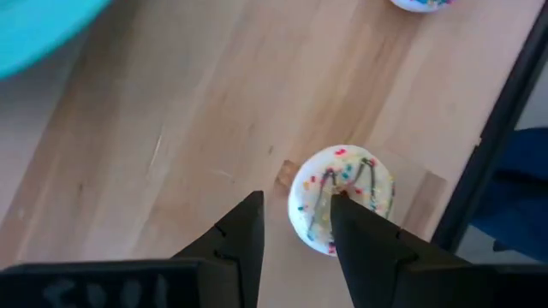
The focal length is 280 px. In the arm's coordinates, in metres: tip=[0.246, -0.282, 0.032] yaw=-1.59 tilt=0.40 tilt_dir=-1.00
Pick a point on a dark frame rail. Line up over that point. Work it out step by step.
Dark frame rail: at (497, 145)
Spot straight below the gripper: (301, 204)
Error right in the picture ≈ 0.115 m
Error up in the picture ≈ 0.019 m
Picture right, in the arm's axes = (cos(yaw), sin(yaw)) = (cos(-1.59), sin(-1.59)) = (-0.019, -1.000)
Picture up, in the arm's axes = (-sin(yaw), cos(yaw)) = (1.000, -0.019)
Move = error right · picture right + error up · picture up = 0.115 · (-0.019, -1.000) + 0.019 · (1.000, -0.019) = (0.017, -0.115) m
Target = tip + move = (0.246, -0.282) + (0.017, -0.115) = (0.263, -0.397) m
Length of the move = √(0.017² + (-0.115)²) = 0.116 m
Lined up before moving (within 0.02 m)? 0.116 ≥ 0.02, so no
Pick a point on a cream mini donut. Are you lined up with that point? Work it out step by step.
Cream mini donut: at (342, 171)
Spot straight below the gripper: (301, 204)
Error right in the picture ≈ 0.015 m
Error up in the picture ≈ 0.013 m
Picture right, in the arm's axes = (cos(yaw), sin(yaw)) = (cos(-1.59), sin(-1.59)) = (-0.019, -1.000)
Picture up, in the arm's axes = (-sin(yaw), cos(yaw)) = (1.000, -0.019)
Move = error right · picture right + error up · picture up = 0.015 · (-0.019, -1.000) + 0.013 · (1.000, -0.019) = (0.013, -0.015) m
Target = tip + move = (0.246, -0.282) + (0.013, -0.015) = (0.259, -0.297) m
Length of the move = √(0.013² + (-0.015)²) = 0.01985 m
Lined up (within 0.02 m)? 0.01985 < 0.02, so yes
